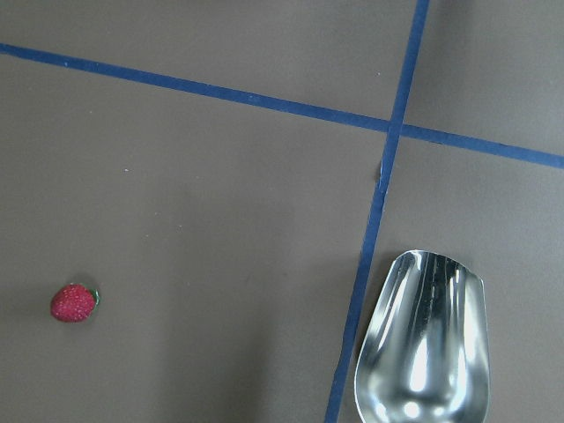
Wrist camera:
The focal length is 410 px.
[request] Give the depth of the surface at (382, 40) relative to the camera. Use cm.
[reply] ~33.8 cm.
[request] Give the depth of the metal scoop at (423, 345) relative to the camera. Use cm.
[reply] ~31.4 cm.
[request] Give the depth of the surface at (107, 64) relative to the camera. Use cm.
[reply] ~35.1 cm.
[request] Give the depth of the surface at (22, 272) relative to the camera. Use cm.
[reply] ~35.0 cm.
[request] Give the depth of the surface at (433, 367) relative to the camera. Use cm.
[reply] ~31.0 cm.
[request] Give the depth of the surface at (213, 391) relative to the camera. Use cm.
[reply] ~33.9 cm.
